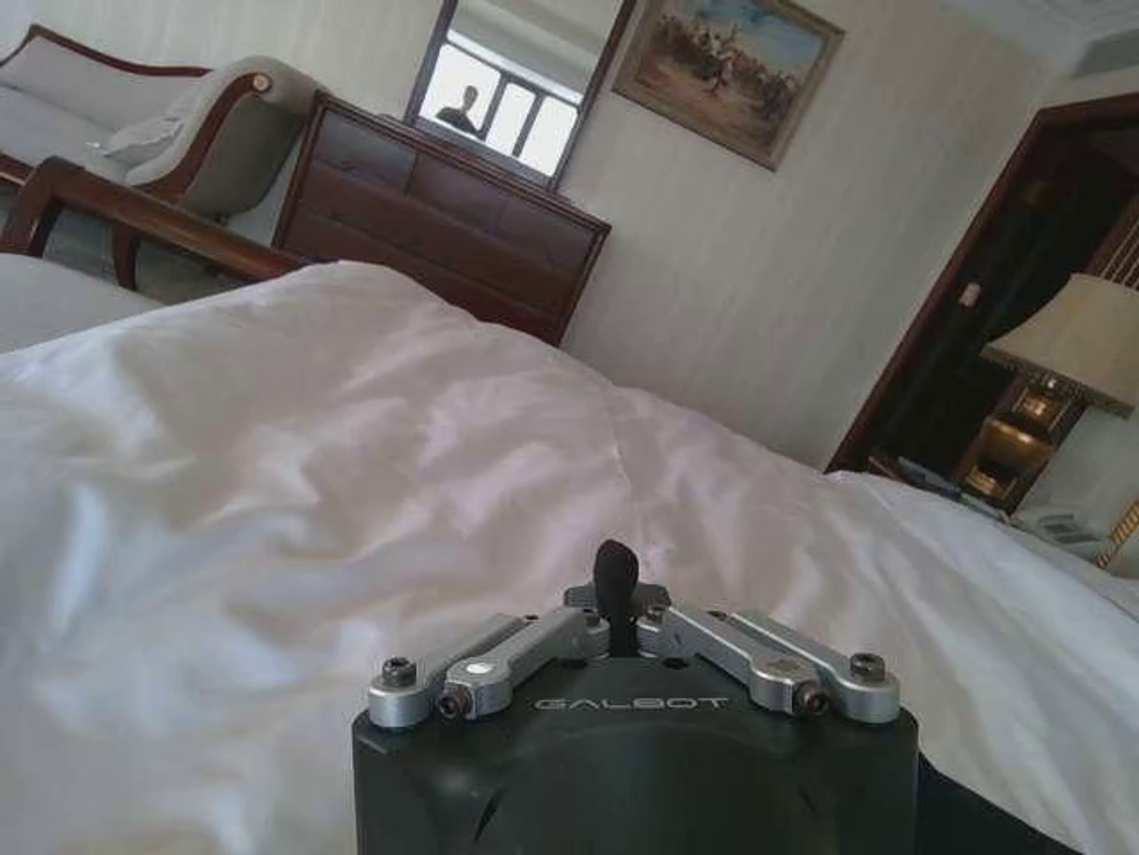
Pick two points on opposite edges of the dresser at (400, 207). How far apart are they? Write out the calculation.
True size ≈ 112.8 cm
Opposite edges: (296, 169), (588, 277)
Size in the image = √((588 − 296)² + (277 − 169)²) = 311 px
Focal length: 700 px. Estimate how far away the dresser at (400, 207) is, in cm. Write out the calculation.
Distance = focal length × true size ÷ size in the image = 700 × 112.8 ÷ 311 = 253.9 cm
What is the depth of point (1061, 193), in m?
3.026
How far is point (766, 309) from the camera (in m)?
3.287
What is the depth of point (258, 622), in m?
0.345
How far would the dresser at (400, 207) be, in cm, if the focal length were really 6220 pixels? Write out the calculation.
Distance = focal length × true size ÷ size in the image = 6220 × 112.8 ÷ 311 = 2256.0 cm
